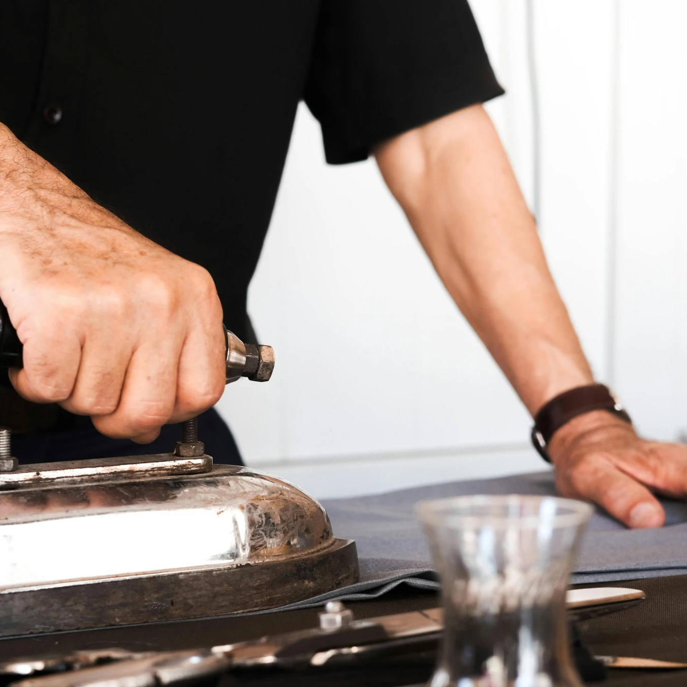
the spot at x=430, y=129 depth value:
52.9 inches
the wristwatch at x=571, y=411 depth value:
47.3 inches
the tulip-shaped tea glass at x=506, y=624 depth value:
23.6 inches
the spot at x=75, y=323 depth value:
32.6 inches
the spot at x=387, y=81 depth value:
52.5 inches
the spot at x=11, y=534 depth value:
31.3 inches
